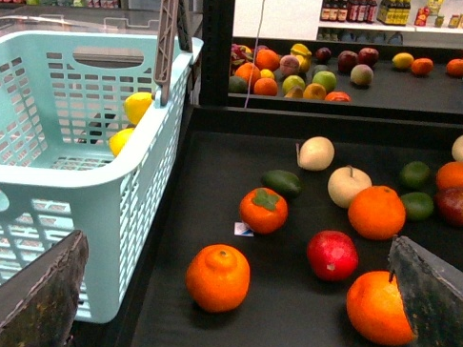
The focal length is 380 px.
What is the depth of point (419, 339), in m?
0.09
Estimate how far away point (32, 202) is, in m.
0.24
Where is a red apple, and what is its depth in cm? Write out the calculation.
Pixel: (332, 257)
Edges: (320, 231), (344, 278)
Apparent size = √((344 − 320)² + (278 − 231)²) = 53 px
Physical size ≈ 7.7 cm
Distance from the camera = focal length × physical size ÷ apparent size = 380 × 7.7 ÷ 53 = 55.2 cm
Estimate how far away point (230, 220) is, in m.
0.69
